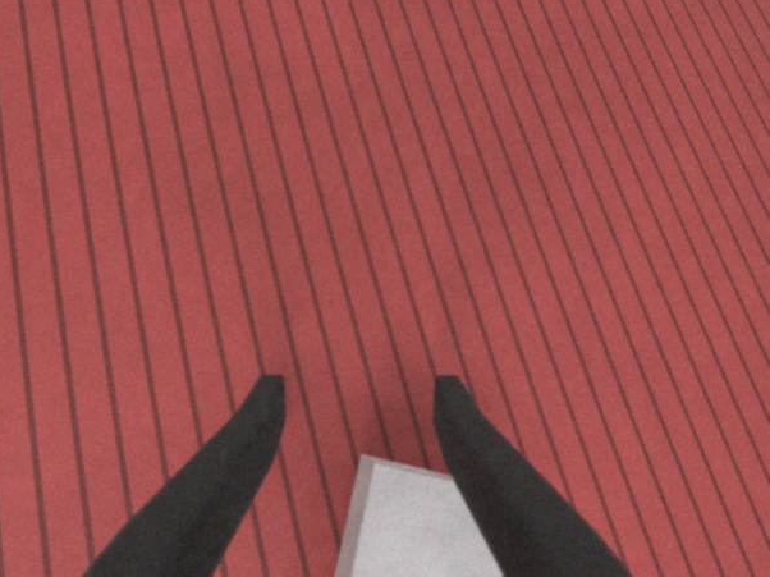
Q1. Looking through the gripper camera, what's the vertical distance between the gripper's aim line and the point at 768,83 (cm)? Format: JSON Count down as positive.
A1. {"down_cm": -10.5}

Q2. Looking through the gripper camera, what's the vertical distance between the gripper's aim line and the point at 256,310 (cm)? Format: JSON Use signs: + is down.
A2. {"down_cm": -2.2}

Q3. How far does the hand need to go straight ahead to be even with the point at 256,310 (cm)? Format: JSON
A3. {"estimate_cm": 1.9}

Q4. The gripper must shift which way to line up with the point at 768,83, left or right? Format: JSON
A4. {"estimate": "right"}

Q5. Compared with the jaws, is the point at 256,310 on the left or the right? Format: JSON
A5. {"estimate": "left"}

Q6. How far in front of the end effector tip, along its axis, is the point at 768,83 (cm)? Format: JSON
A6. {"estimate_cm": 11.1}

